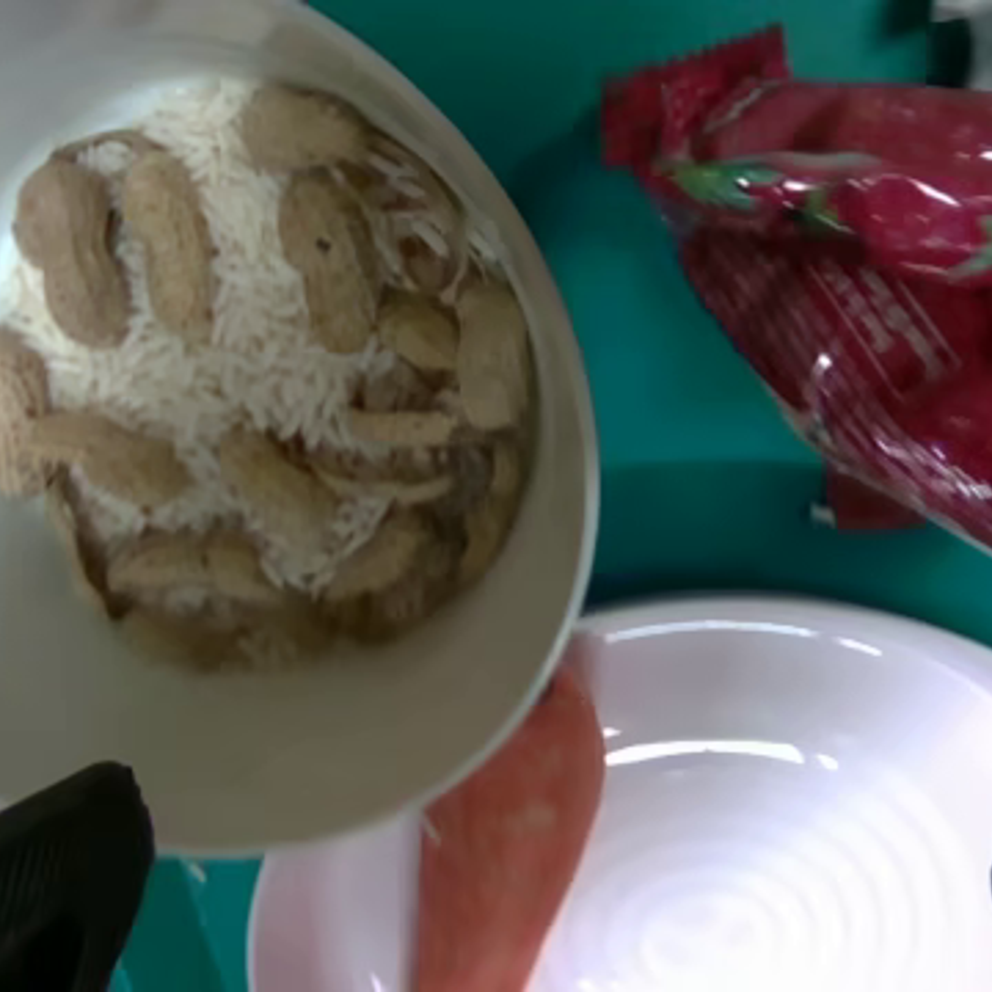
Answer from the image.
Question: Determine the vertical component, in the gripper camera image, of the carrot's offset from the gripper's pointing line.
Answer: down 39 millimetres

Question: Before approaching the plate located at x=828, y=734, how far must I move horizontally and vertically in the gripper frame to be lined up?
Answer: right 49 millimetres, down 44 millimetres

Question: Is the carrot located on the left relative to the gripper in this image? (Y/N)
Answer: Y

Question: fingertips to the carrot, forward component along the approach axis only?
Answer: approximately 36 millimetres

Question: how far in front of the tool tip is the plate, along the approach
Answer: approximately 64 millimetres

